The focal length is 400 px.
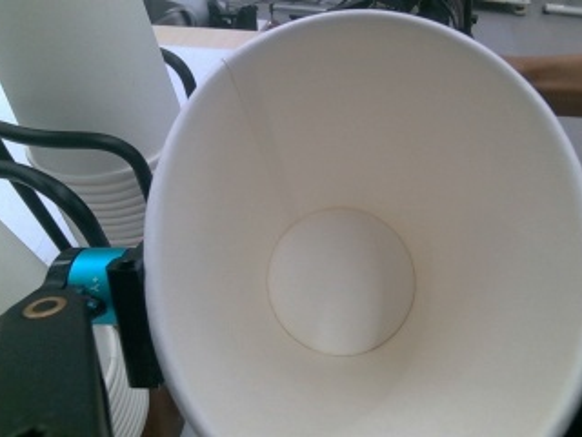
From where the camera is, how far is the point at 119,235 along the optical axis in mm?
196

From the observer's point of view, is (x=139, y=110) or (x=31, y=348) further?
(x=139, y=110)

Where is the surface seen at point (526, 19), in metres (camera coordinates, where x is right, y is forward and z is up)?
(1.453, 2.372, 1.229)

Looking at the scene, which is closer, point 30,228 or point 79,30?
point 79,30

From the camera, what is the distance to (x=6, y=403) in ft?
0.159

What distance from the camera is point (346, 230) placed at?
0.440 feet

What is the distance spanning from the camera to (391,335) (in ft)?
0.407

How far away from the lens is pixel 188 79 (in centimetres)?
21.1

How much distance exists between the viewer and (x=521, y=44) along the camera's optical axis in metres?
2.080

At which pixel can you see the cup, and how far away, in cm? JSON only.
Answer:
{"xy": [344, 274], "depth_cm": 13.1}

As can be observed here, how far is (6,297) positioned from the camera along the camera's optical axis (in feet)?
0.371

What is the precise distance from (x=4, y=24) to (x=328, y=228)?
0.427 feet

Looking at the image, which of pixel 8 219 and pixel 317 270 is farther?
pixel 8 219

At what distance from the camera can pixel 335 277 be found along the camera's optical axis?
0.430 ft

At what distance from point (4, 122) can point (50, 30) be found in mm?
43

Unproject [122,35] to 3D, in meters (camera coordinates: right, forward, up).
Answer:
(-0.063, 0.149, 0.068)

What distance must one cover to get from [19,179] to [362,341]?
0.129 metres
